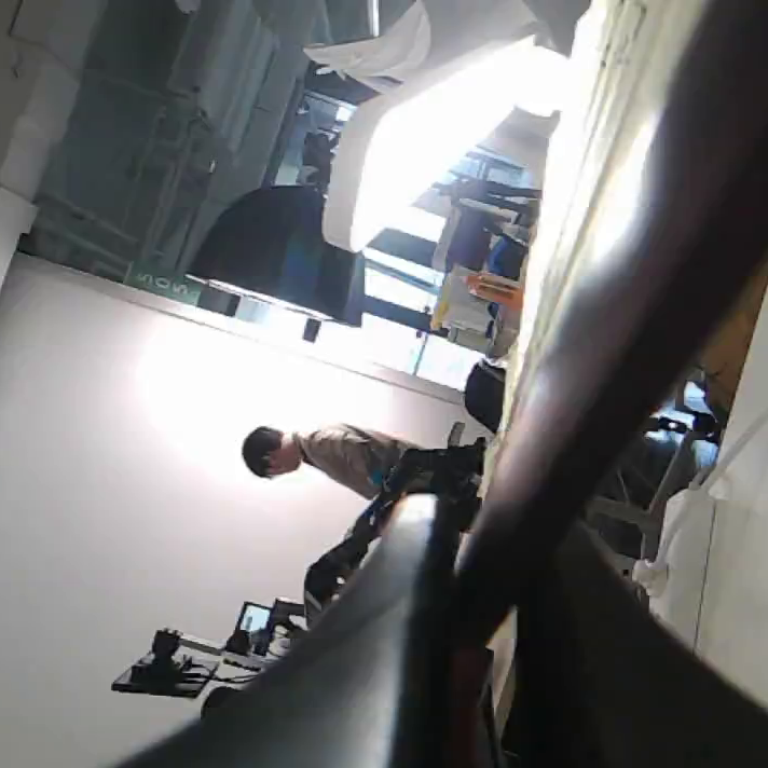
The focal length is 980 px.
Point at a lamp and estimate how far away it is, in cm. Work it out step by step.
Pixel: (268, 260)
Edge pixels: (213, 223), (363, 266)
Size in the image = sqrt((363 - 213)^2 + (266 - 223)^2) = 156 px
True size ≈ 63.5 cm
Distance from the camera = focal length * true size / size in the image = 980 * 63.5 / 156 = 398.9 cm
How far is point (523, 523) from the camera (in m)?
0.086
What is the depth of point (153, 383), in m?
4.305
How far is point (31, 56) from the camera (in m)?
3.957
